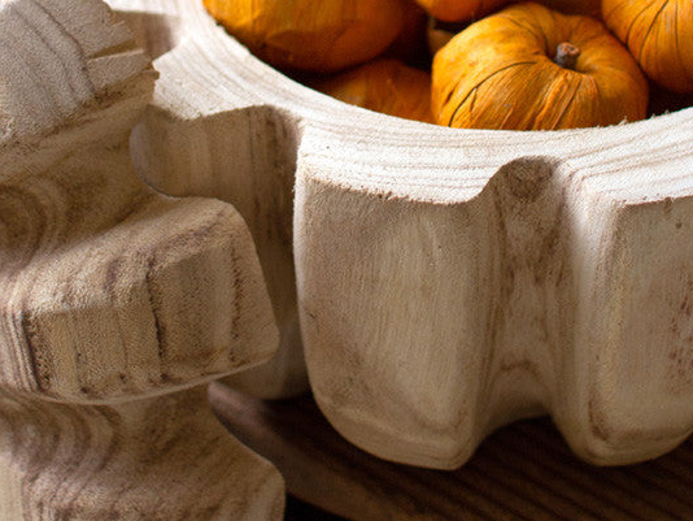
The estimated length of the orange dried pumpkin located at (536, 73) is 2.0 inches.
